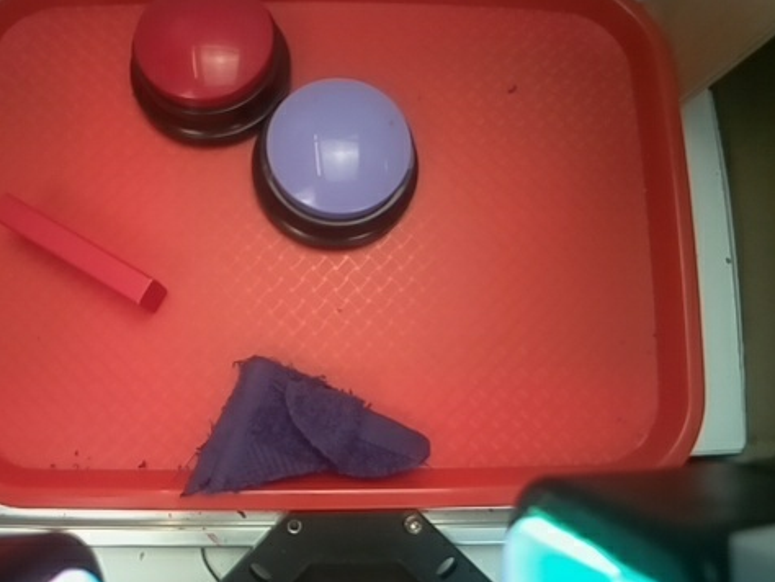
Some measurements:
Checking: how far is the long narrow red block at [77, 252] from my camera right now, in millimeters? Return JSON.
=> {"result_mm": 259}
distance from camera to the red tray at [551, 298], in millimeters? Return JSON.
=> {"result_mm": 291}
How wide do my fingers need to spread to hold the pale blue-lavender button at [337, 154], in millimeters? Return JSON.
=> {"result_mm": 75}
